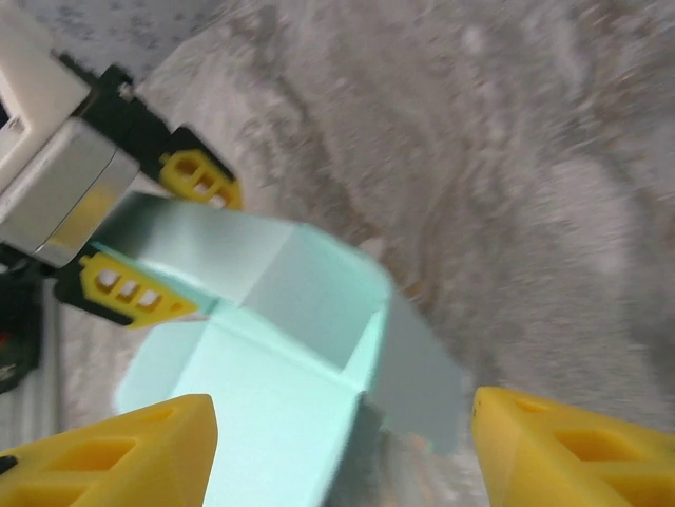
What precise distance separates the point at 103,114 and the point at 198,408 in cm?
14.9

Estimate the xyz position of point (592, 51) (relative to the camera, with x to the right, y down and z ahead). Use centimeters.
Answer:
(15.5, -12.4, 24.9)

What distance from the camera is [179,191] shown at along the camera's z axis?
0.676 ft

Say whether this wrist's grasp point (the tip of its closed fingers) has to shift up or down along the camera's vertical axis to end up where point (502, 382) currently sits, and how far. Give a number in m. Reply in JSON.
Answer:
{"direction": "down", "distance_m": 0.025}

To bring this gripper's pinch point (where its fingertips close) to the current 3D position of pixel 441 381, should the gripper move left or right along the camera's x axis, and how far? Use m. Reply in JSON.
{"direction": "right", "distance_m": 0.044}

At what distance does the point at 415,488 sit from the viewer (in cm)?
19.1

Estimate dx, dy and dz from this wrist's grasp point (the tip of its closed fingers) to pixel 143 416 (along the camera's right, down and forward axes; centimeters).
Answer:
(-3.9, -0.4, -1.4)

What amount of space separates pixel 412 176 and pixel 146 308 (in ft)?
0.59

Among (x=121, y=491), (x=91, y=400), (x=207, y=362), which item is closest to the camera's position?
(x=121, y=491)

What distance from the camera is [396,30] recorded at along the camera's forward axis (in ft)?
1.17

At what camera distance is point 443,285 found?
229 millimetres

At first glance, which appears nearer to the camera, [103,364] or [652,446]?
[652,446]

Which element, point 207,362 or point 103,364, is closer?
point 207,362

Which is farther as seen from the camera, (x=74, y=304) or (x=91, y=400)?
(x=91, y=400)

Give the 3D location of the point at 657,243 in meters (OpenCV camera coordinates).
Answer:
(0.146, -0.005, 0.186)

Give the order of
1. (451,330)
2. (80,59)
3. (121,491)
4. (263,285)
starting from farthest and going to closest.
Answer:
(80,59) → (451,330) → (263,285) → (121,491)

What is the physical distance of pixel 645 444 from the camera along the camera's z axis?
6.4 centimetres

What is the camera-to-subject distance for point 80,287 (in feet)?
0.59

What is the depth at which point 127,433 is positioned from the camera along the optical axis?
72 mm

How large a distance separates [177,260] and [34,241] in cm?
5.0

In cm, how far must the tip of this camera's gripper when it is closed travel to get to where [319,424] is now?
14.7

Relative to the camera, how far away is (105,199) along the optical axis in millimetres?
133

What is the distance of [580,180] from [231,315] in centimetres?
23.4

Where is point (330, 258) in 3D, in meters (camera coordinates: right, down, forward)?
(-0.003, 0.002, 0.148)

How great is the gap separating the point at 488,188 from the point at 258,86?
29.1 centimetres

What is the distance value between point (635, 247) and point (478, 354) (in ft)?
0.29

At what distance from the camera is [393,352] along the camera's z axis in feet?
0.48
